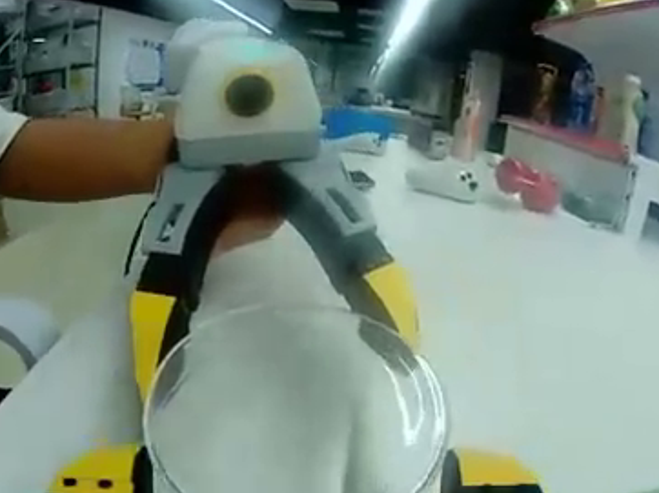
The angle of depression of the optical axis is 23°.
